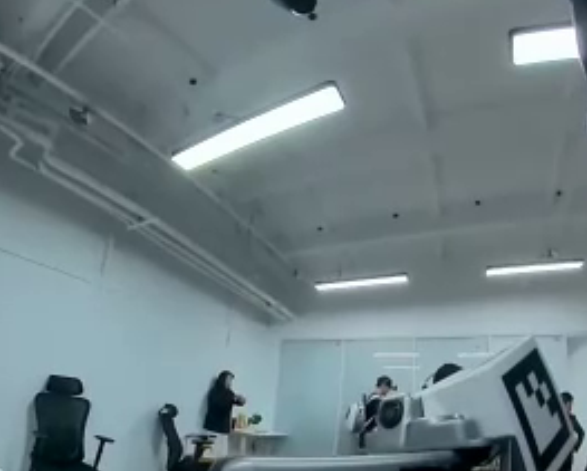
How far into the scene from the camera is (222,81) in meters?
2.954

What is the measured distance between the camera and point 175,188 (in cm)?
389.1

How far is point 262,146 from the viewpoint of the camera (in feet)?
12.420

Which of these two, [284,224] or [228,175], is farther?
[284,224]

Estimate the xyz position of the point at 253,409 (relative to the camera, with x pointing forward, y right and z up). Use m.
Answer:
(5.189, -0.481, -2.815)

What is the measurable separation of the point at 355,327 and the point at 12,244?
16.913ft

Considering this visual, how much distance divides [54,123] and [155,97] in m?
0.989

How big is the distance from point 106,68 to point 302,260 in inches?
163.54

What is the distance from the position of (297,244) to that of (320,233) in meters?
0.375

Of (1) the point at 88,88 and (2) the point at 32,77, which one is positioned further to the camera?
(1) the point at 88,88

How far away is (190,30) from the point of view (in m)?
2.470

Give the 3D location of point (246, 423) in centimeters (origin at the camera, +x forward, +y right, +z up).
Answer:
(477.3, -52.9, -284.4)

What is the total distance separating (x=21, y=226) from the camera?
7.564 ft

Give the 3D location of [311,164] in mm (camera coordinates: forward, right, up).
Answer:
(4122, 214, 794)

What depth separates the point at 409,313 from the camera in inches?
223.13

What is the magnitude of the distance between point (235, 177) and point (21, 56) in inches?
110.22

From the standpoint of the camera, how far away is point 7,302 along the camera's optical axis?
2.007m

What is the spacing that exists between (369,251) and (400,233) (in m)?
0.772

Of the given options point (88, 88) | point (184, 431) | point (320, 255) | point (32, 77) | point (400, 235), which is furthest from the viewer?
point (320, 255)

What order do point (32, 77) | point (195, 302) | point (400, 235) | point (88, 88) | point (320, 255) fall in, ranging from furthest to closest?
point (320, 255) > point (400, 235) > point (195, 302) > point (88, 88) > point (32, 77)

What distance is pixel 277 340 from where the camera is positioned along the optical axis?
621.1cm

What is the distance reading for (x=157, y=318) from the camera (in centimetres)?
360.2

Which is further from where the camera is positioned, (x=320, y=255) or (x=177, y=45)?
(x=320, y=255)
